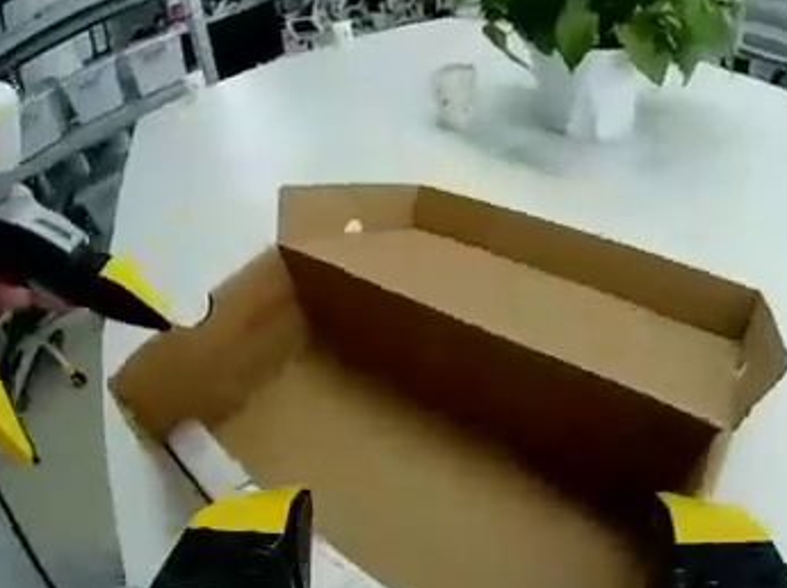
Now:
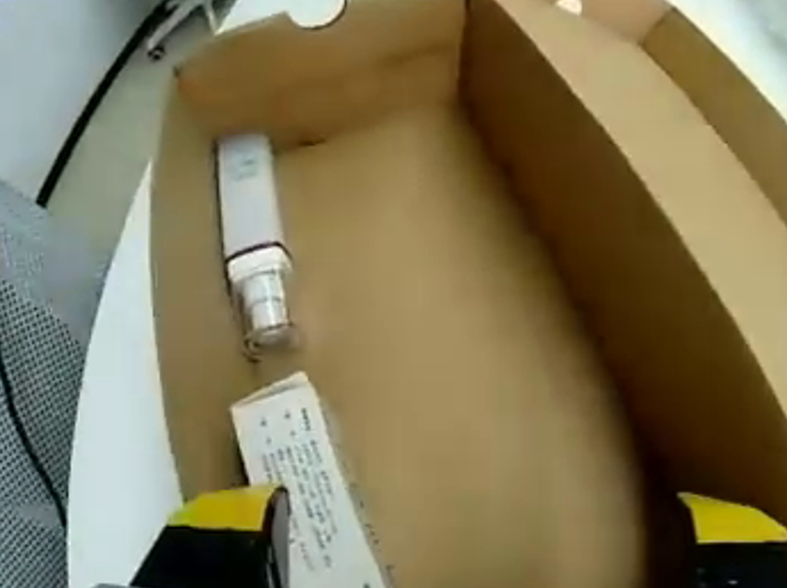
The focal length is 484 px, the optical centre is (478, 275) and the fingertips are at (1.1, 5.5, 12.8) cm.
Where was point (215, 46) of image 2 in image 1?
[137, 360]
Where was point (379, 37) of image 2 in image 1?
[242, 310]
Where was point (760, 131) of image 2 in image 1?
[524, 234]
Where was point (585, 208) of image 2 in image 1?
[434, 355]
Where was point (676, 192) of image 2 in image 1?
[489, 314]
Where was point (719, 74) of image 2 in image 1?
[479, 213]
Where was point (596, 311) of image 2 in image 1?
[483, 416]
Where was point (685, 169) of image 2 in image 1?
[487, 293]
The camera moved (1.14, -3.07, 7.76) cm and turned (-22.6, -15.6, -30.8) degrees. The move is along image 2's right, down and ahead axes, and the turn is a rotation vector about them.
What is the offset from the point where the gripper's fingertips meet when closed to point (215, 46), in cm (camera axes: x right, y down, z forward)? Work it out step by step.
In image 1: (137, 360)
Lens distortion: too large to triangulate
Estimated depth ~ 18.1 cm
Right of the camera ~ -12.1 cm
Down from the camera ~ -10.6 cm
Offset = (right, down, depth) - fingertips = (-12.1, -10.6, 18.1) - (1.1, 5.5, 12.8) = (-13.2, -16.1, 5.3) cm
If I closed now, would that point be between the fingertips? no
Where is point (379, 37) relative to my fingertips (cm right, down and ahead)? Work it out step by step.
In image 1: (242, 310)
Lens distortion: too large to triangulate
Estimated depth ~ 21.6 cm
Right of the camera ~ -4.9 cm
Down from the camera ~ -11.8 cm
Offset = (right, down, depth) - fingertips = (-4.9, -11.8, 21.6) - (1.1, 5.5, 12.8) = (-6.0, -17.3, 8.8) cm
If I closed now, would that point be between the fingertips? no
